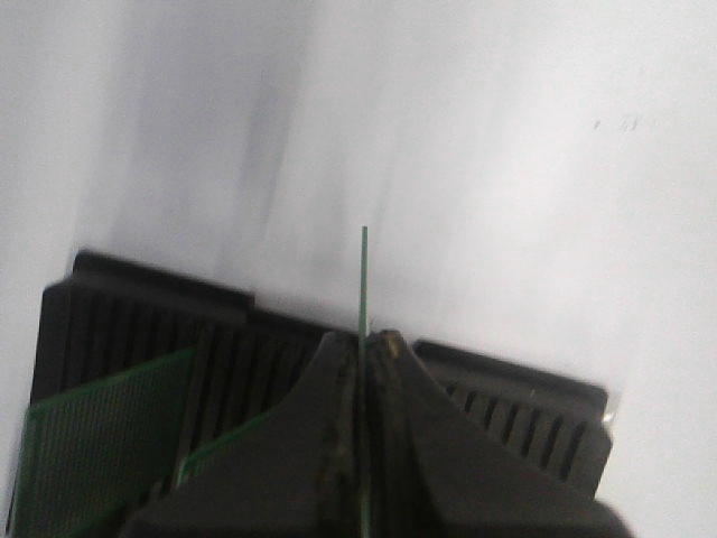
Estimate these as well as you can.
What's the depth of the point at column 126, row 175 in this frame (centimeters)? 27.8 cm
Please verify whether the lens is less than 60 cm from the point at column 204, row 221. Yes
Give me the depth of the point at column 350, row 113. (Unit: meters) 0.267 m
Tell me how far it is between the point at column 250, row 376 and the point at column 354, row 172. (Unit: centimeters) 10.7 cm
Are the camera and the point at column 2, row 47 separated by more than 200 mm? Yes
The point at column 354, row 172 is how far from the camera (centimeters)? 26.8 cm
